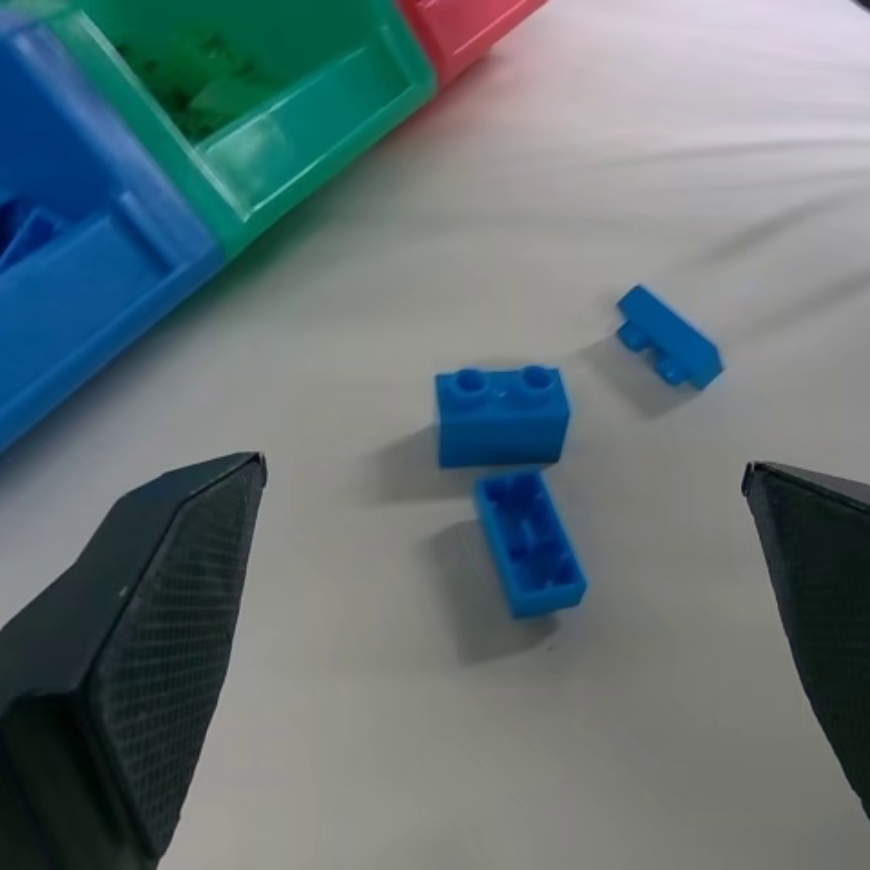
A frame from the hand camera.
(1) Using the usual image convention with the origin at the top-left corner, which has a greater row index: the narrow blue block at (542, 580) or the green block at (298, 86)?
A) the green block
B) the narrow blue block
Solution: B
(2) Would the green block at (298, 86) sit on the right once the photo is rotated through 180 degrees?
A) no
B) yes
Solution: B
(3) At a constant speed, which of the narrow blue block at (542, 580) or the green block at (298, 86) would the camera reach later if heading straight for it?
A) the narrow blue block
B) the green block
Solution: B
